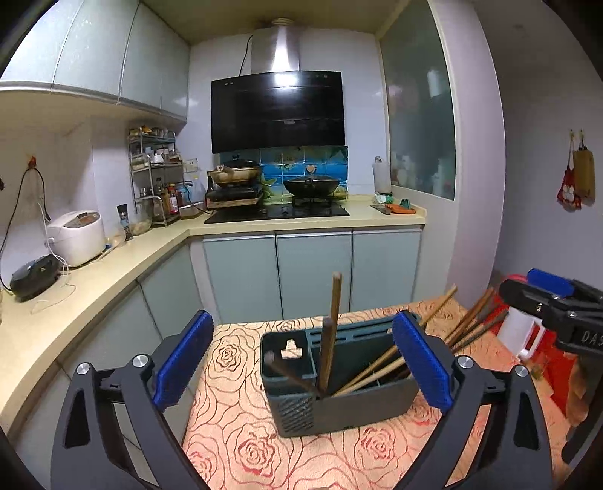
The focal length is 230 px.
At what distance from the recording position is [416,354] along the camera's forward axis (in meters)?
0.08

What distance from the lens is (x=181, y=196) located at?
1.32 metres

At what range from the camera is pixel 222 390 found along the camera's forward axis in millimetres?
347

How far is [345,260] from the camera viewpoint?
1.12 meters

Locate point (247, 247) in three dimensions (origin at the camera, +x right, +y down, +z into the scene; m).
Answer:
(-0.255, -0.015, 1.085)

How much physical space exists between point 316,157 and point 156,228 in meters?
1.09

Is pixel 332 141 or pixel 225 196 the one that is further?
pixel 332 141

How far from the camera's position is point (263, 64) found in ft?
3.77

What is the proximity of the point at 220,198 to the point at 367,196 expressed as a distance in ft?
3.22

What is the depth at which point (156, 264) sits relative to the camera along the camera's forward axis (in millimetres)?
769

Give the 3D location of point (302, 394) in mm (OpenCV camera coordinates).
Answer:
(2, 159, 220)

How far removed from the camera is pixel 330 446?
0.799ft

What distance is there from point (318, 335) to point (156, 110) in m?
1.38

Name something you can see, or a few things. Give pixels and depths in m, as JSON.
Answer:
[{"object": "rose-patterned tablecloth", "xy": [234, 434], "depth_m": 0.264}, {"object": "holder", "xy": [364, 407], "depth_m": 0.244}]

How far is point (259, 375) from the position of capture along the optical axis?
38.5 cm

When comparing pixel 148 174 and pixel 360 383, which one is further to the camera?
pixel 148 174

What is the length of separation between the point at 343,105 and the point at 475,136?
0.86 metres

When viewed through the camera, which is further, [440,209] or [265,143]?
[265,143]
